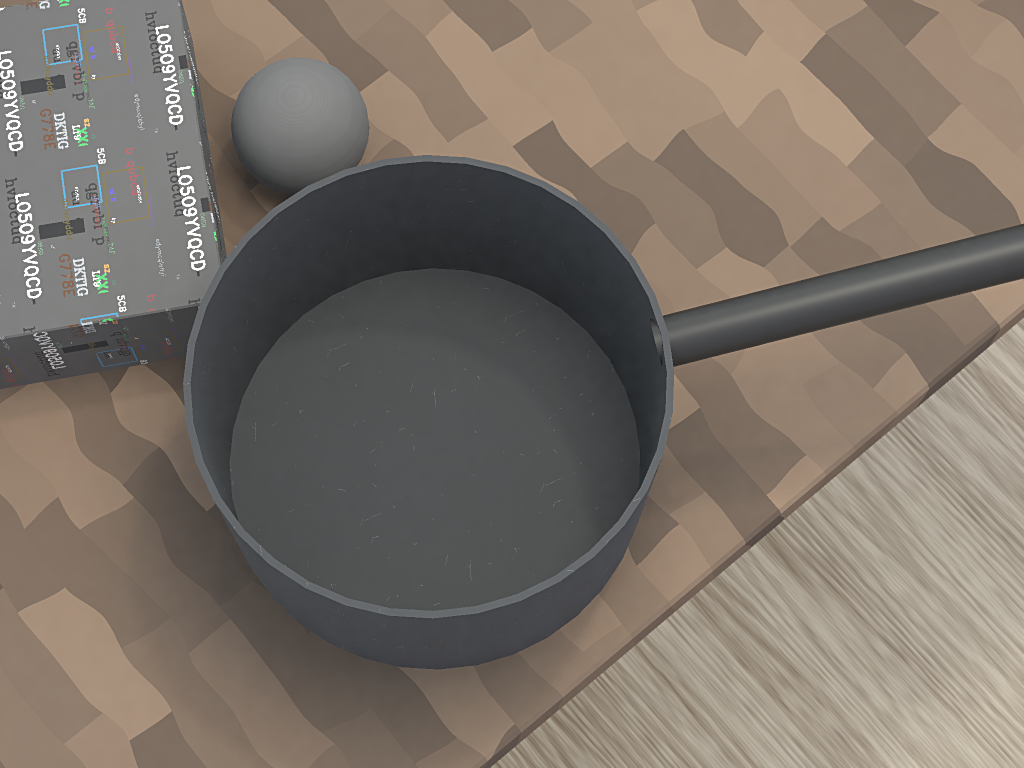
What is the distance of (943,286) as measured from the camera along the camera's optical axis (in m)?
0.84

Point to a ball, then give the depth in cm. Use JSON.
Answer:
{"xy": [299, 124], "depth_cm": 94.0}

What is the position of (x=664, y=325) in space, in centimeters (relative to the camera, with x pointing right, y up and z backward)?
(6.3, 2.4, -85.3)

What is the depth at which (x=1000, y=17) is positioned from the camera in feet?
3.39

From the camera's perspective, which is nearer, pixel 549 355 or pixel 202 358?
pixel 202 358

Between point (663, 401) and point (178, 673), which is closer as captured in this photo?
point (663, 401)

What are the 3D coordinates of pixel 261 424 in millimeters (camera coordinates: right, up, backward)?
(-115, -19, -953)

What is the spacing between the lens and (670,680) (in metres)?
1.70

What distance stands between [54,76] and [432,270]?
0.640 feet

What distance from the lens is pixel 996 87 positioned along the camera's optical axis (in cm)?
102.0

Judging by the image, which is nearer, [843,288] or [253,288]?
[843,288]

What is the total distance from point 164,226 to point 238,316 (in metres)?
0.06

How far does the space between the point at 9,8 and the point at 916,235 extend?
1.443ft

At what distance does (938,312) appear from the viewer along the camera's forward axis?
0.98 m

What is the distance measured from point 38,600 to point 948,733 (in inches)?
37.90

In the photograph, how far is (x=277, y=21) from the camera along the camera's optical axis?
1.03m

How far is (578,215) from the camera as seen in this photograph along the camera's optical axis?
0.87m

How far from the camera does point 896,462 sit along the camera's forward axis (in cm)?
175.9
